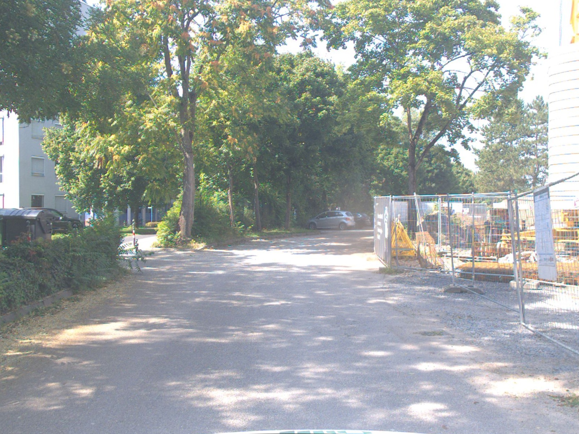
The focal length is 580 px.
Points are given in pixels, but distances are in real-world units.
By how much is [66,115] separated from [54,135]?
28.2 metres

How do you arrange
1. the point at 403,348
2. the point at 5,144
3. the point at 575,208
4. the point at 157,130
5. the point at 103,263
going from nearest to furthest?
1. the point at 575,208
2. the point at 403,348
3. the point at 103,263
4. the point at 157,130
5. the point at 5,144

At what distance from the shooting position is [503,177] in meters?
78.1

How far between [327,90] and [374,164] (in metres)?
27.6

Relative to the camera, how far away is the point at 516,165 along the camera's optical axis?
7872 cm

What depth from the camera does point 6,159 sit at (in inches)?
1943

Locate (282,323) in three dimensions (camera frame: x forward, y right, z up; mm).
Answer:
(8503, -103, -1473)

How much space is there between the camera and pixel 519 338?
7.83 m

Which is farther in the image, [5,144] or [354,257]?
[5,144]

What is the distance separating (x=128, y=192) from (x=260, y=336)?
38.1m

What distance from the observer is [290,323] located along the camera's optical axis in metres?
8.56

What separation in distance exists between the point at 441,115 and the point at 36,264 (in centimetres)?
1917

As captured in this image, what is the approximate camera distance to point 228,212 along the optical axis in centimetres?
3100

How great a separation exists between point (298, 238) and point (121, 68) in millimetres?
19478

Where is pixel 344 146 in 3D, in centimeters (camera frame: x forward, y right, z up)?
(3593, 338, 413)

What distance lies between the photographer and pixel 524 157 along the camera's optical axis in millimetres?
78024

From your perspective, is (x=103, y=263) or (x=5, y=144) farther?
(x=5, y=144)

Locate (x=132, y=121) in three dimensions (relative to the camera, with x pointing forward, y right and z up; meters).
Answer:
(21.83, -5.85, 3.39)

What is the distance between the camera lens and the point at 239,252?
22.0m

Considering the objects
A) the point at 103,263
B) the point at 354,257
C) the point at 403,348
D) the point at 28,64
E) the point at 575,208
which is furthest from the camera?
the point at 354,257

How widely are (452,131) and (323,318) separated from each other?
1994 cm

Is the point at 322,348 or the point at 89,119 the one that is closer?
the point at 322,348

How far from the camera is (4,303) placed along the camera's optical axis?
25.1 feet
